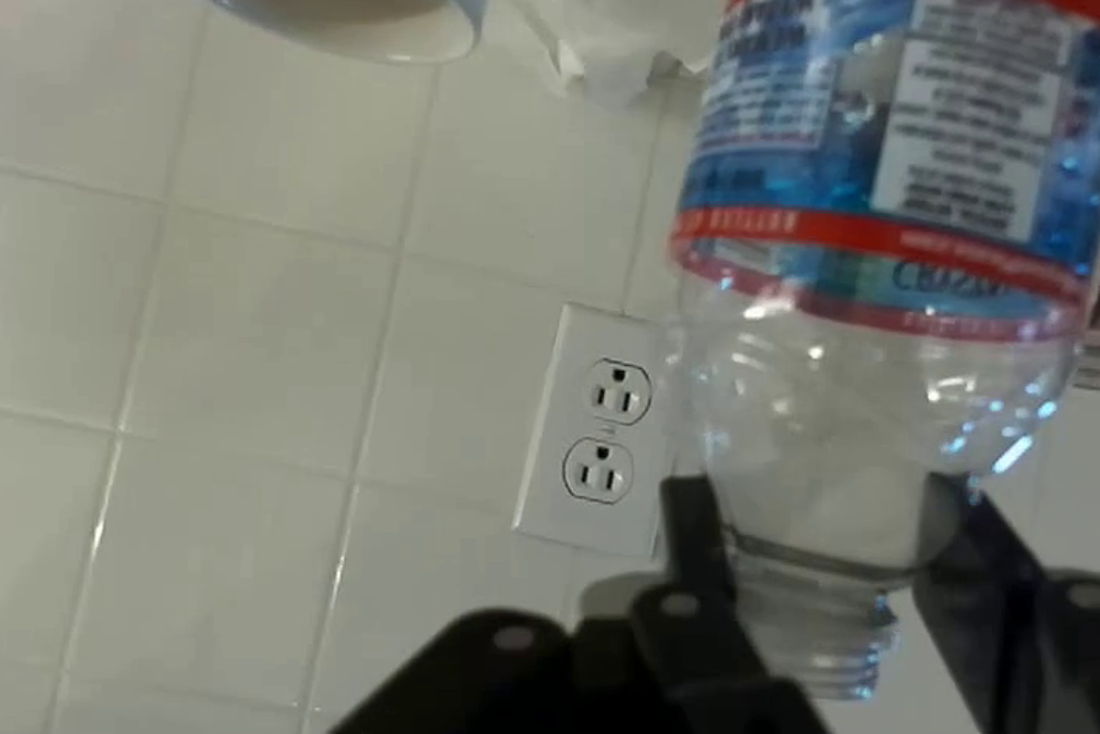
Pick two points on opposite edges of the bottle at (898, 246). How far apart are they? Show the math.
Real size ≈ 5.3 cm
Edge pixels: (681, 199), (1086, 287)
Size in pixels = √((1086 - 681)² + (287 - 199)²) = 414 px
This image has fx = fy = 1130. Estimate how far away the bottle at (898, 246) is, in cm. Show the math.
Distance from the camera = focal length × real size / size in pixels = 1130 × 5.3 / 414 = 14.5 cm
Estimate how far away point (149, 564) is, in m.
0.521
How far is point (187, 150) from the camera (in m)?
0.536
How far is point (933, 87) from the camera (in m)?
0.132
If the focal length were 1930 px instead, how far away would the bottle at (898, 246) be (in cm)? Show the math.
Distance from the camera = focal length × real size / size in pixels = 1930 × 5.3 / 414 = 24.7 cm
